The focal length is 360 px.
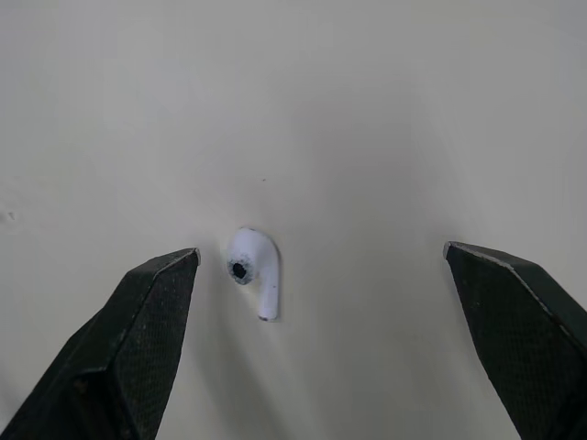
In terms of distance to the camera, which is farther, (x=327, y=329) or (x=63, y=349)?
(x=327, y=329)

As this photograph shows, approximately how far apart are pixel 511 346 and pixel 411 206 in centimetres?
5.5

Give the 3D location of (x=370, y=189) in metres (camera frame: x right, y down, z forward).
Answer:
(0.024, -0.010, 0.117)

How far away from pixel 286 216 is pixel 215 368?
58 mm

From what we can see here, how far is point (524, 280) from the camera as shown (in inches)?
2.71

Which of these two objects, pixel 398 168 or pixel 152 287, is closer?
pixel 152 287

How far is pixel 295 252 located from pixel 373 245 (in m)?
0.026

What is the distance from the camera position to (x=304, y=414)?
0.122 meters

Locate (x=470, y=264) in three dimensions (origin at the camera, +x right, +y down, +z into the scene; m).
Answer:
(0.044, 0.011, 0.089)

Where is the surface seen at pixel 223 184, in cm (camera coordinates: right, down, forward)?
(-2.4, -1.2, 12.0)

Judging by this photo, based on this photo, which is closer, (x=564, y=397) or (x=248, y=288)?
(x=564, y=397)

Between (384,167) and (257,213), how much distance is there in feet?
0.145

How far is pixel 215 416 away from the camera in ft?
0.409

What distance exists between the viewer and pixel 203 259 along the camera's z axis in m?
0.122

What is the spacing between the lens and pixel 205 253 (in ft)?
0.401

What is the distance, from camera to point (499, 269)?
0.076m

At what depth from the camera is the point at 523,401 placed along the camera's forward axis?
2.68 inches

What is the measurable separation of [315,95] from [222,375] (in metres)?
0.099

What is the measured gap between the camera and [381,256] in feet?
0.388

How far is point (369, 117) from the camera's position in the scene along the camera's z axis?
0.381 ft

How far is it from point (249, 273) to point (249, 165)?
3.5cm
